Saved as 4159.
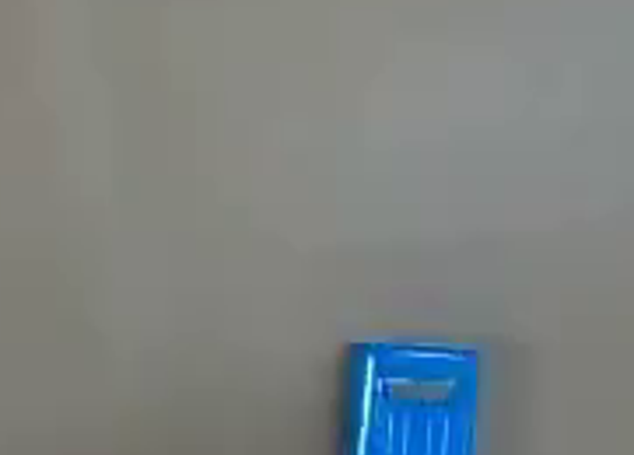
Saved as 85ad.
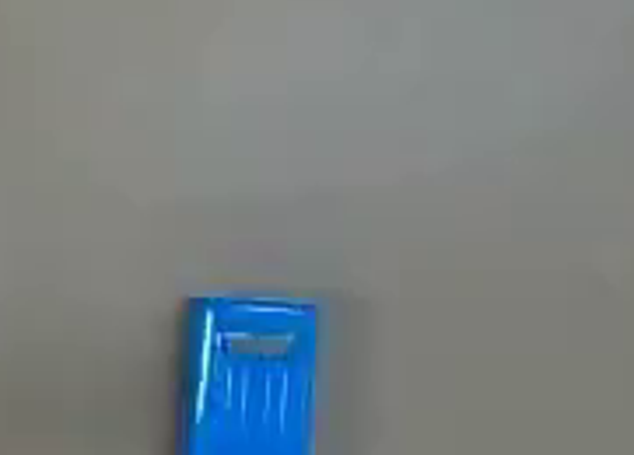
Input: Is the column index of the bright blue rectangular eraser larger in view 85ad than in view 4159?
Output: no
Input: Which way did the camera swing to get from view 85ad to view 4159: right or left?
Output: left
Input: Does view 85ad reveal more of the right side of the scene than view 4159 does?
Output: yes
